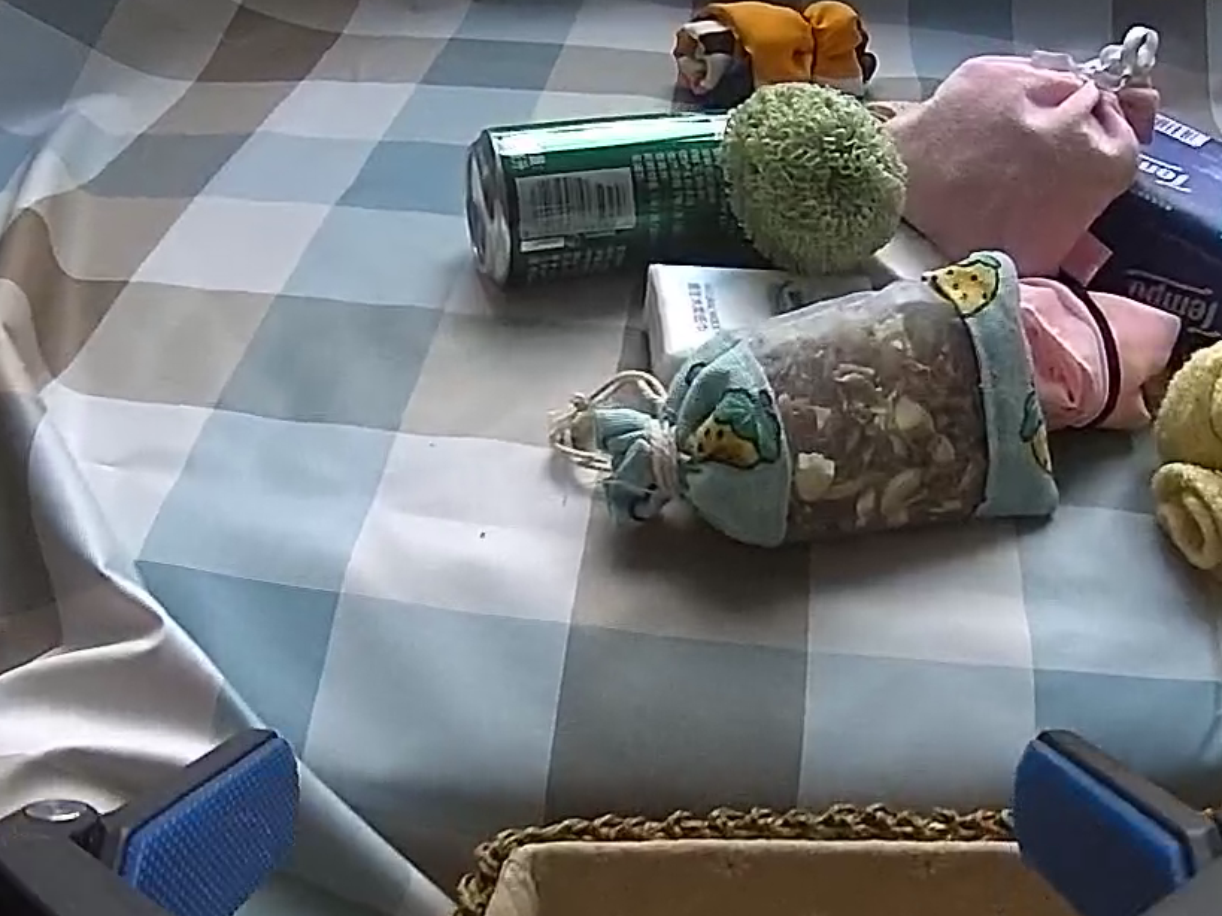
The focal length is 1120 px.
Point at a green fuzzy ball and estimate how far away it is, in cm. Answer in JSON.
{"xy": [812, 175], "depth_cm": 32.7}
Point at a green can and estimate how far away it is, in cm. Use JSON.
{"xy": [588, 205], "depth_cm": 36.4}
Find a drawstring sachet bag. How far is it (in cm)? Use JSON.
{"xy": [842, 436], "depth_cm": 29.3}
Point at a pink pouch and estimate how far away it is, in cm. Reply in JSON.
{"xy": [1021, 145], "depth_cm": 33.7}
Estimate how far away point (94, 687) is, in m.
0.233
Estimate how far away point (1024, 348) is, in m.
0.307
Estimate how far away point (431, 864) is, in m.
0.265
